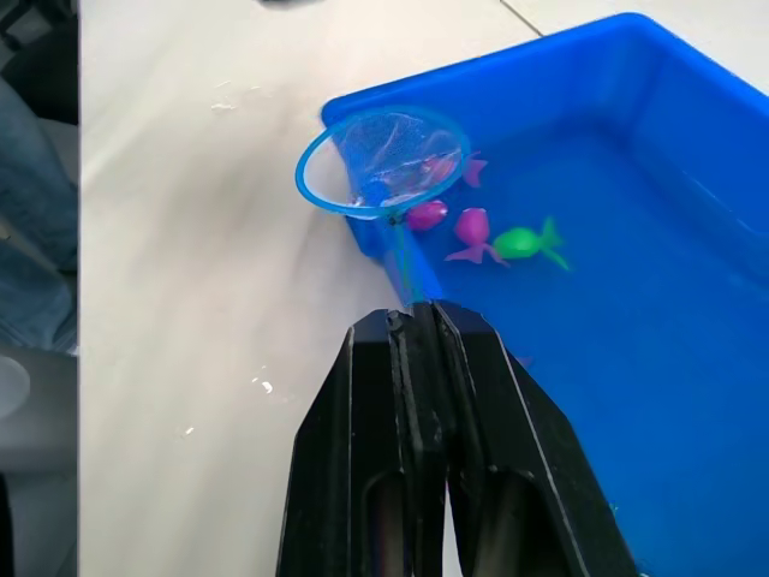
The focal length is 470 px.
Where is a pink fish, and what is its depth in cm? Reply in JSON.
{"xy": [471, 228], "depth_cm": 23.6}
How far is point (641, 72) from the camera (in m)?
0.261
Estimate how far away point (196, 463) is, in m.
0.222
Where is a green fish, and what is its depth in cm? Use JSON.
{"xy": [519, 243], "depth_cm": 23.8}
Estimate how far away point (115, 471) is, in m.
0.223
